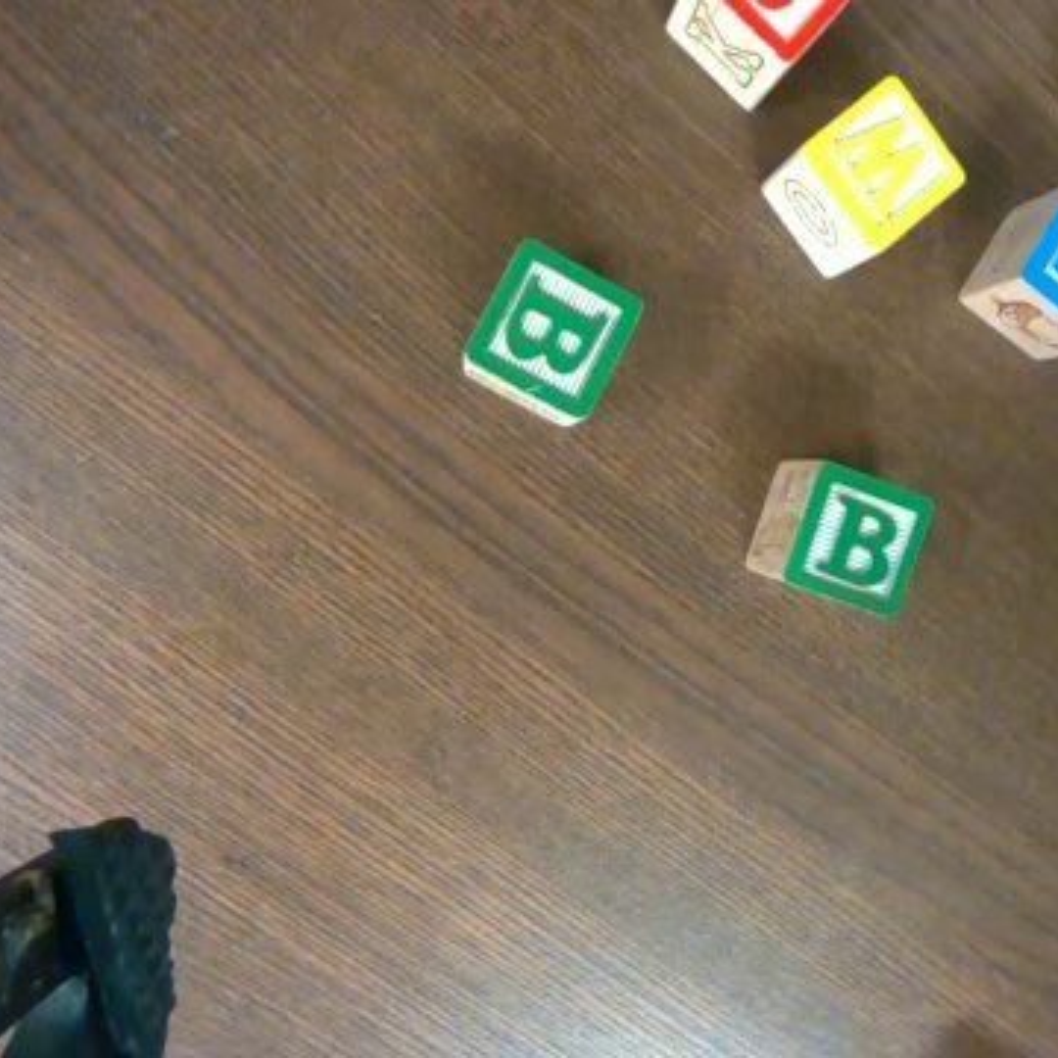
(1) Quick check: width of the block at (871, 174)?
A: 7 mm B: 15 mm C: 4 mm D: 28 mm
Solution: D
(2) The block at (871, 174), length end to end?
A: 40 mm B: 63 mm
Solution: A
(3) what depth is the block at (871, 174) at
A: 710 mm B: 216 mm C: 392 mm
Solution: B
